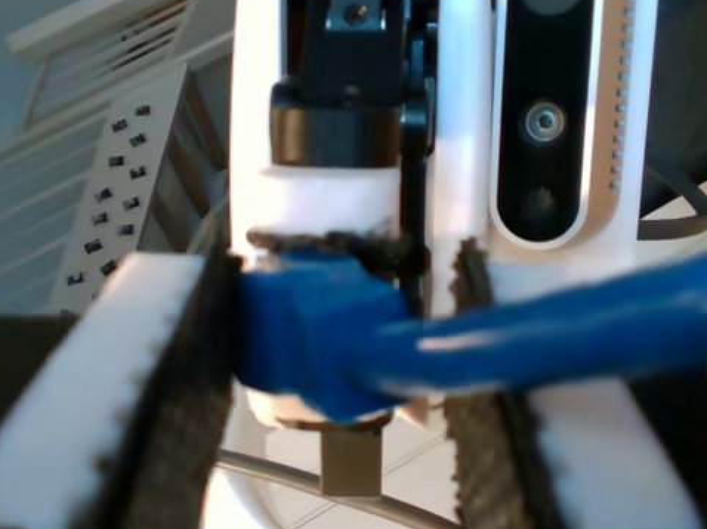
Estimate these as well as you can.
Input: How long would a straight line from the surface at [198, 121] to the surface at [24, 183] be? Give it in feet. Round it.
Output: 2
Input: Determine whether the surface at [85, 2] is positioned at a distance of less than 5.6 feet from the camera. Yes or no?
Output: no
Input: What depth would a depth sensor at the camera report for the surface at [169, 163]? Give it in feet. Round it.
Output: 9
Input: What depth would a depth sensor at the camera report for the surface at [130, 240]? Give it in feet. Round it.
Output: 9
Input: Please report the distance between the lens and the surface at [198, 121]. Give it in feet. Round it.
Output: 10
